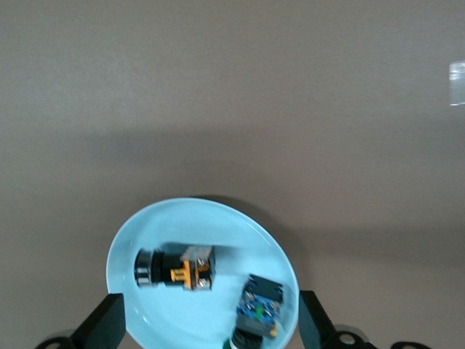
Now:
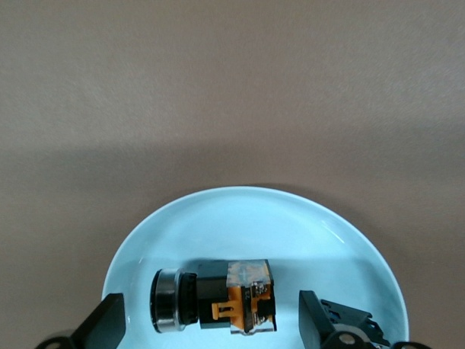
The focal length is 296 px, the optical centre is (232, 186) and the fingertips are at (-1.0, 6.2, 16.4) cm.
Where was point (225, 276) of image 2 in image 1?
[181, 254]
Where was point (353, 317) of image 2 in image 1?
[266, 286]
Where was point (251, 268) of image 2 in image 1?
[201, 250]
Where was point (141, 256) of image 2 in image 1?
[132, 238]
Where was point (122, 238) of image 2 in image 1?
[121, 225]
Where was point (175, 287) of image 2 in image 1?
[149, 260]
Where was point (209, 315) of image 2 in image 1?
[169, 278]
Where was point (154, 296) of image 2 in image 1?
[136, 265]
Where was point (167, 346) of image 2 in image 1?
[146, 297]
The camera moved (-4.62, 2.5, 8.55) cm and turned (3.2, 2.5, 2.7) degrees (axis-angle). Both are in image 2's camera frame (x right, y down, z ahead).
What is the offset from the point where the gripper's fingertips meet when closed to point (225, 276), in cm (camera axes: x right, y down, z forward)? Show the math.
Same point in image 1: (181, 254)
Lens distortion: small
Corrected for the turn = (181, 254) rotated by (-3.2, -2.5, -2.7) degrees = (170, 275)
Parallax in x = 170 - 225 = -55 px
Pixels from centre = 170 - 232 = -62 px
Depth = (focal length * move right - pixels from centre * move ahead) / parallax = (296 * (-4.62) - (-62) * 8.55) / (-55) = (-1367.52 - (-530.1)) / (-55) = -837.42 / (-55) = 15.2 cm
Right of the camera = (x - centre x) * depth / focal length = (225 - 232) * 15.2 / 296 = -0.4 cm
Down from the camera = (y - centre y) * depth / focal length = (276 - 186) * 15.2 / 296 = 4.6 cm
From the fingertips = (right, down, depth) - fingertips = (-0.4, 4.6, 15.2) - (-1.0, 6.2, 16.4) = (0.6, -1.6, -1.2) cm
Between the fingers? maybe
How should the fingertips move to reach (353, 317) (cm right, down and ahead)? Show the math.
Same point in image 1: (266, 286)
Lens distortion: small
Corrected for the turn = (266, 286) rotated by (-3.2, -2.5, -2.7) degrees = (259, 303)
Parallax in x = 259 - 353 = -94 px
Pixels from centre = 259 - 232 = 27 px
Depth = (focal length * move right - pixels from centre * move ahead) / parallax = (296 * (-4.62) - 27 * 8.55) / (-94) = (-1367.52 - 230.85) / (-94) = -1598.37 / (-94) = 17.0 cm
Right of the camera = (x - centre x) * depth / focal length = (353 - 232) * 17.0 / 296 = 6.9 cm
Down from the camera = (y - centre y) * depth / focal length = (317 - 186) * 17.0 / 296 = 7.5 cm
From the fingertips = (right, down, depth) - fingertips = (6.9, 7.5, 17.0) - (-1.0, 6.2, 16.4) = (7.9, 1.3, 0.6) cm
Between the fingers? no
